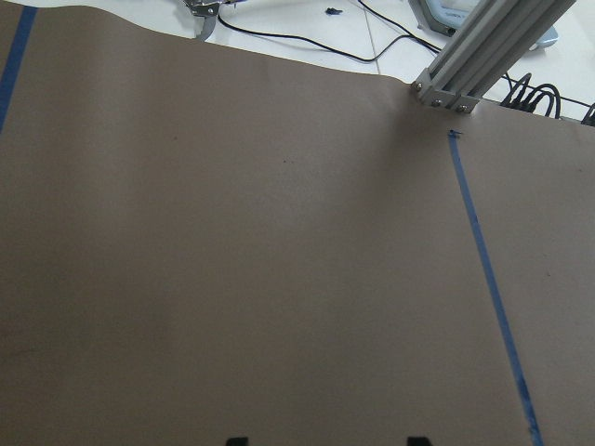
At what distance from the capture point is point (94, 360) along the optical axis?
253mm

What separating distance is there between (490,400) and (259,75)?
0.34 metres

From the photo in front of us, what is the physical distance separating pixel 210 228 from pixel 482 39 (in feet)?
0.96

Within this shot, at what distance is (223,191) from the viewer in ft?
1.10

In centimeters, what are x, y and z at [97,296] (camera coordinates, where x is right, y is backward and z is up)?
(-12.5, -26.9, -4.5)

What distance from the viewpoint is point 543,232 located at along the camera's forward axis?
17.11 inches

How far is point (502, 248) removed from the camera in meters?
0.41

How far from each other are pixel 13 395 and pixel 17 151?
16.0cm

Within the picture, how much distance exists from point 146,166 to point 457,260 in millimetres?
270

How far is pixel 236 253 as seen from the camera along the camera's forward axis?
0.31 metres

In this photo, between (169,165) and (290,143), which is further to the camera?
(290,143)

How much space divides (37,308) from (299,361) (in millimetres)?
165

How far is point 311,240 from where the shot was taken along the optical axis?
13.42 inches

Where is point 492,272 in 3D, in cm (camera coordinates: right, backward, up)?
(17.4, -38.7, -4.2)

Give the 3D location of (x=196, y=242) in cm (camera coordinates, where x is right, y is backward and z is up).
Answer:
(-7.2, -30.8, -1.2)

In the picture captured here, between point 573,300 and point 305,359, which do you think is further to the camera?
point 573,300

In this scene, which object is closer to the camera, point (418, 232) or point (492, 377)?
point (492, 377)

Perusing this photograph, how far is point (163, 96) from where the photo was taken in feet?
1.17

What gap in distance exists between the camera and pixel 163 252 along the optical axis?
29.6cm

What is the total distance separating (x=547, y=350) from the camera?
36.7cm

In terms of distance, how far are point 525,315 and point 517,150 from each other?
0.20 metres

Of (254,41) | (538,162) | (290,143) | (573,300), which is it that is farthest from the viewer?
(254,41)

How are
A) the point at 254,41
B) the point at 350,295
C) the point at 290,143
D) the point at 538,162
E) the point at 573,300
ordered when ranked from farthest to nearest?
1. the point at 254,41
2. the point at 538,162
3. the point at 573,300
4. the point at 290,143
5. the point at 350,295
